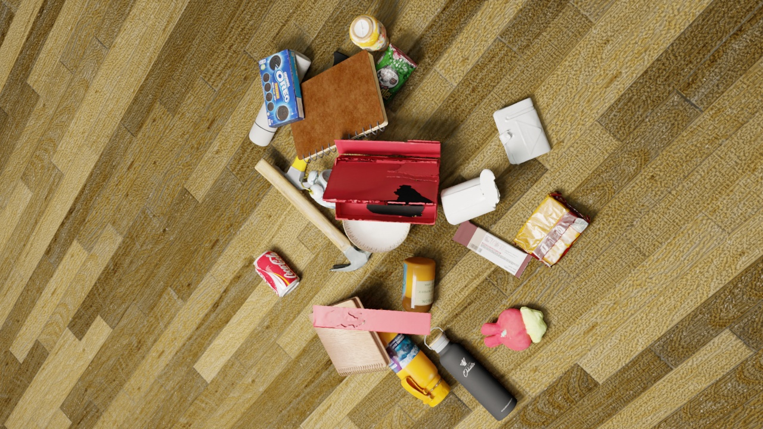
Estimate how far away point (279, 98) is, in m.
1.198
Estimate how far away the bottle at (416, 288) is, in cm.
117.9
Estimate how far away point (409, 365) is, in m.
1.167
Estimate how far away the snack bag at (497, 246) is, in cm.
113.4
